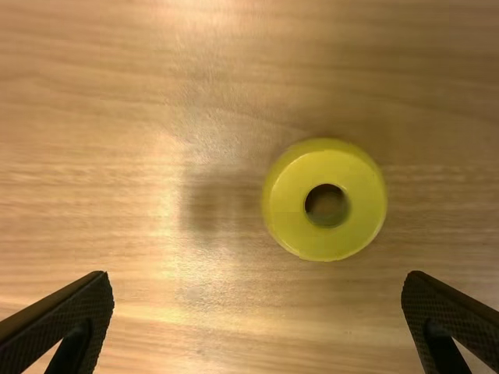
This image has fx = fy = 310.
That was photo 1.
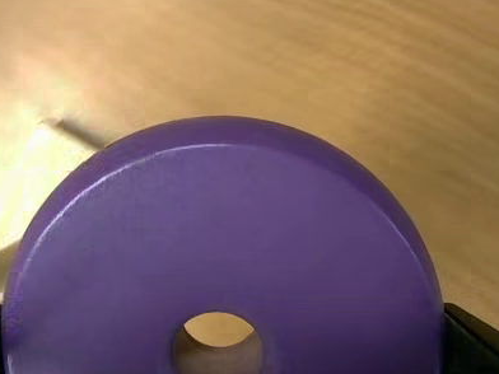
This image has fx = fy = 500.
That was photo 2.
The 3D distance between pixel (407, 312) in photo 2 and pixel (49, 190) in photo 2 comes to 219 mm.
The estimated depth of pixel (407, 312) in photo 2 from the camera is 81 mm.
